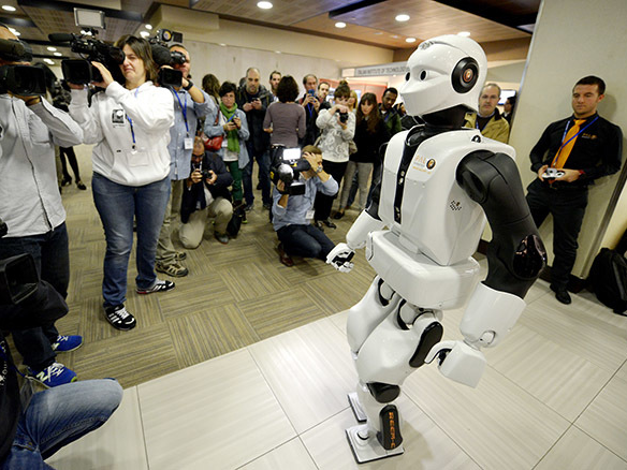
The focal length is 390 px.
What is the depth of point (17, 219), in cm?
173.1
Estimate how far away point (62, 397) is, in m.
1.44
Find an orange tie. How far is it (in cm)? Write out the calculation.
Location: (567, 145)
Opposite edges: (555, 167), (580, 119)
Apparent span = √((580 − 555)² + (167 − 119)²) = 54 px
Actual span ≈ 38.6 cm
Depth = focal length × actual span / apparent span = 390 × 38.6 / 54 = 278.8 cm
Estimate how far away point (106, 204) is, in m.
2.20
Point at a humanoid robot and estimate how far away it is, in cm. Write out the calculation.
Location: (434, 245)
Opposite edges: (395, 454), (472, 42)
Apparent span = √((472 − 395)² + (454 − 42)²) = 419 px
Actual span ≈ 154.8 cm
Depth = focal length × actual span / apparent span = 390 × 154.8 / 419 = 144.1 cm
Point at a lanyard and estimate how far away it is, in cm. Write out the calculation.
Location: (132, 125)
Opposite edges: (132, 149), (136, 87)
Apparent span = √((136 − 132)² + (149 − 87)²) = 62 px
Actual span ≈ 34.2 cm
Depth = focal length × actual span / apparent span = 390 × 34.2 / 62 = 215.1 cm
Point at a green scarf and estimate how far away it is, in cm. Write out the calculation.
Location: (231, 133)
Opposite edges: (222, 102), (236, 153)
Apparent span = √((236 − 222)² + (153 − 102)²) = 53 px
Actual span ≈ 54.6 cm
Depth = focal length × actual span / apparent span = 390 × 54.6 / 53 = 401.8 cm
